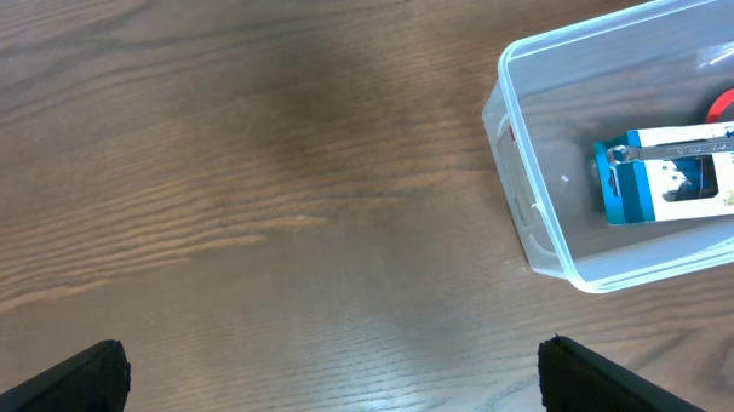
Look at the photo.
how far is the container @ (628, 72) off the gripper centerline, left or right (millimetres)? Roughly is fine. 267 to the right
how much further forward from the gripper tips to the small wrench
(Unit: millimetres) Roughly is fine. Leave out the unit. 246
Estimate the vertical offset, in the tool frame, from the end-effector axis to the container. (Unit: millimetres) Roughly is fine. 34 up
